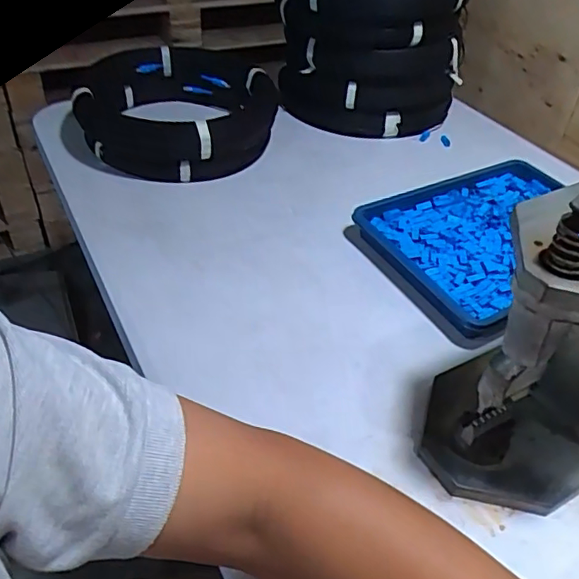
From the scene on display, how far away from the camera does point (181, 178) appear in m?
0.784

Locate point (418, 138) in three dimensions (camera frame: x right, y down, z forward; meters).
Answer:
(0.217, -0.254, 0.942)

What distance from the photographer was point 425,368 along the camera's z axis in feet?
1.894

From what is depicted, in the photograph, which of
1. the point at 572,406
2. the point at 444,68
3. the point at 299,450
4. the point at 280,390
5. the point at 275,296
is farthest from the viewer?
the point at 444,68

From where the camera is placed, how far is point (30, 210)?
159.8cm

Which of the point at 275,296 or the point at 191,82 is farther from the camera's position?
the point at 191,82

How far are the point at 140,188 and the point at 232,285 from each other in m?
0.239

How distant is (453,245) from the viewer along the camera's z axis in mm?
717

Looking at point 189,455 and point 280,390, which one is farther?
point 280,390

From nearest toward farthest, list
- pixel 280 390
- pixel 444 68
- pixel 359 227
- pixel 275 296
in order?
pixel 280 390 < pixel 275 296 < pixel 359 227 < pixel 444 68

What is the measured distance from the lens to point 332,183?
835mm

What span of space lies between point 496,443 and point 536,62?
2.616 feet

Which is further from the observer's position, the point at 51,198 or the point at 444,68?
the point at 51,198

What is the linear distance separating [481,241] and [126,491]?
58.2 centimetres

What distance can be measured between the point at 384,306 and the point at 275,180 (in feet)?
0.917

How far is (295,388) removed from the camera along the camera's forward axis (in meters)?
0.573

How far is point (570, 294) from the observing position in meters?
0.351

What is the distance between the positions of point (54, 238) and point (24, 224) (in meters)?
0.089

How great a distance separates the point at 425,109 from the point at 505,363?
59.3 cm

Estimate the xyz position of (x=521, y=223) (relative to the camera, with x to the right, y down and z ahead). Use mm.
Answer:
(165, -47, 397)

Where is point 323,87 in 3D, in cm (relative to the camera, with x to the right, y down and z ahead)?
(5.5, -32.3, 89.6)

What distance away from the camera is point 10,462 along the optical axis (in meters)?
0.243

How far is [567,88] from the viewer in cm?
99.9
